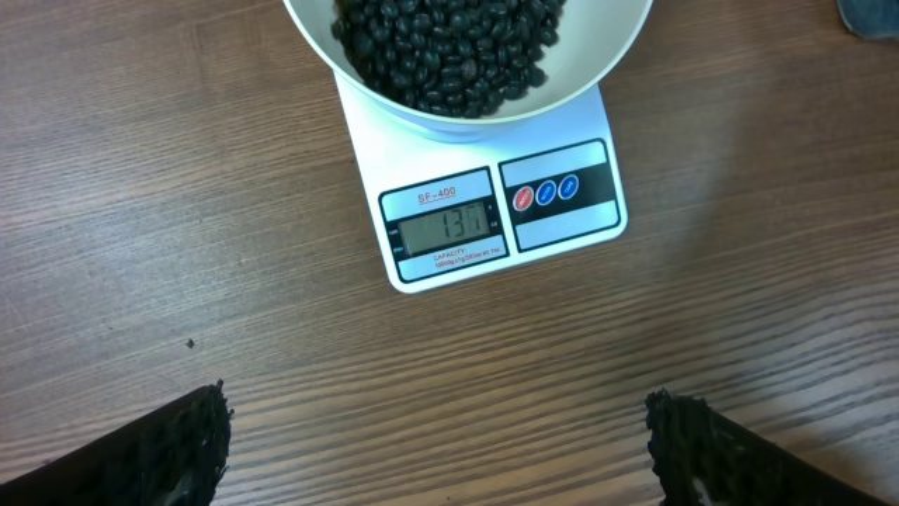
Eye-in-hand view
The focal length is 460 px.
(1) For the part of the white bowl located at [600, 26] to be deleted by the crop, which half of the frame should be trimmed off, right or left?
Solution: Right.
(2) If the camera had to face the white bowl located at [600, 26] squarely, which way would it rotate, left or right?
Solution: Right.
